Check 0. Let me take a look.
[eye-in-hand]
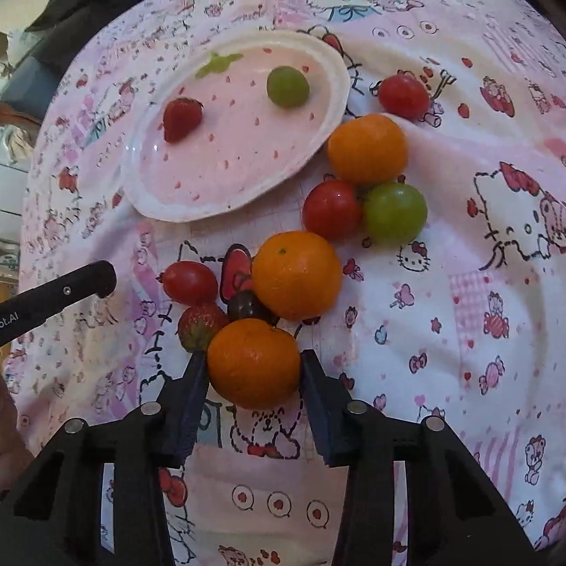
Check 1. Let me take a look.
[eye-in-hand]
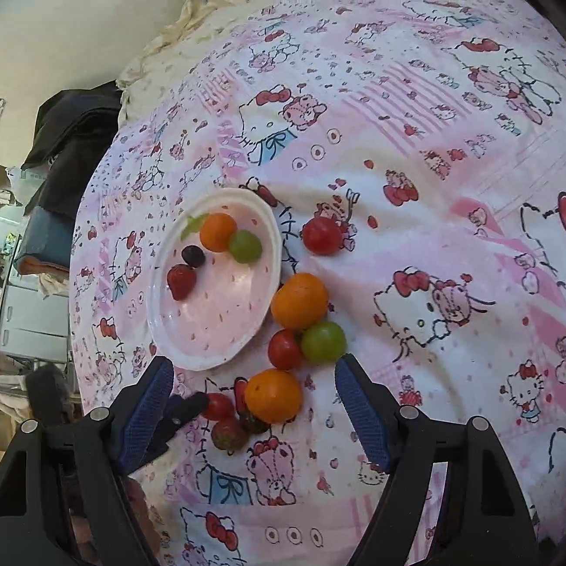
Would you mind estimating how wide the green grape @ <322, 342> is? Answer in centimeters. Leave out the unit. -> 3.3
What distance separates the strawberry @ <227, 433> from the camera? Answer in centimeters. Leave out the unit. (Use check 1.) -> 20.1
